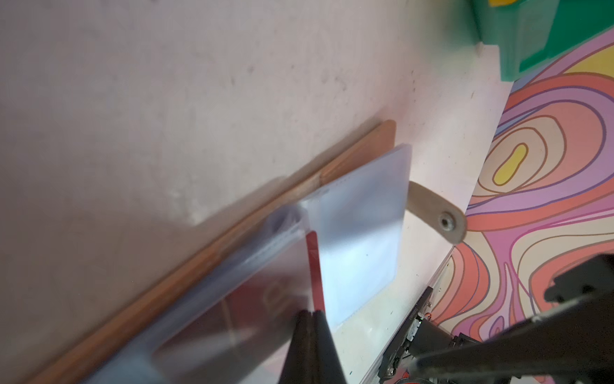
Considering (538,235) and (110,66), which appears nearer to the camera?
(110,66)

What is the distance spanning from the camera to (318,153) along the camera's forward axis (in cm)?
8.7

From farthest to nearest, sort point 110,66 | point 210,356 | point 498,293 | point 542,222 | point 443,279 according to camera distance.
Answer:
point 443,279
point 498,293
point 542,222
point 210,356
point 110,66

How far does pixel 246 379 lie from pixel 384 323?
245mm

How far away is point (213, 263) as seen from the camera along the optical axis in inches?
2.77

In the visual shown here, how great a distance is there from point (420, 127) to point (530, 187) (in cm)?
54.8

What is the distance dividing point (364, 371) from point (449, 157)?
257mm

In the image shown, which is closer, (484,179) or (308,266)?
(308,266)

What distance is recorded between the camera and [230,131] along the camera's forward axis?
59 millimetres

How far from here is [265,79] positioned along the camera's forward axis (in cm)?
6.1

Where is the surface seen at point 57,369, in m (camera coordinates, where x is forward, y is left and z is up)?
(0.051, 0.054, -0.036)

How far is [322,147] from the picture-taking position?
0.087 metres

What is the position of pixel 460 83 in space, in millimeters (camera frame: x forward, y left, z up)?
(196, -130, 85)

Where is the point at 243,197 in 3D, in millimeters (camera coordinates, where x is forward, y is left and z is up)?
(70, 19, -2)

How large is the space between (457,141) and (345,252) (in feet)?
0.752

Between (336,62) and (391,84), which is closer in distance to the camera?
(336,62)

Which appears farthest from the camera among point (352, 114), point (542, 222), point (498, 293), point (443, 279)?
point (443, 279)

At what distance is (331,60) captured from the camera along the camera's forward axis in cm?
7.6

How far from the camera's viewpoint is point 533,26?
0.427 ft

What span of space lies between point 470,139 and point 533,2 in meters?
0.237

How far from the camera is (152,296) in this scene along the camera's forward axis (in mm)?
61

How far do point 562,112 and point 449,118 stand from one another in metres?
0.467

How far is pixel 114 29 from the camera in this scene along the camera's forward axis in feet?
0.130
